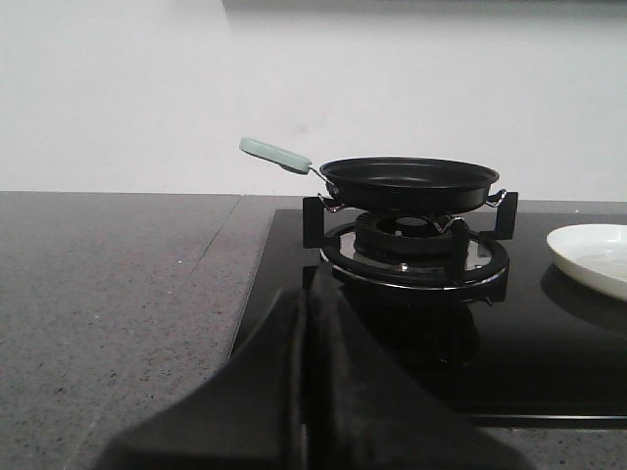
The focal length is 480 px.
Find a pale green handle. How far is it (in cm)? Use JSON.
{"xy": [297, 164], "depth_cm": 39.5}
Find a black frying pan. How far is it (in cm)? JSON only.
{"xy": [397, 188], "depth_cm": 37.7}
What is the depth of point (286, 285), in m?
0.411
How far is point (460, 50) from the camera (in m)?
0.687
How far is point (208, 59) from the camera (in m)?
0.687
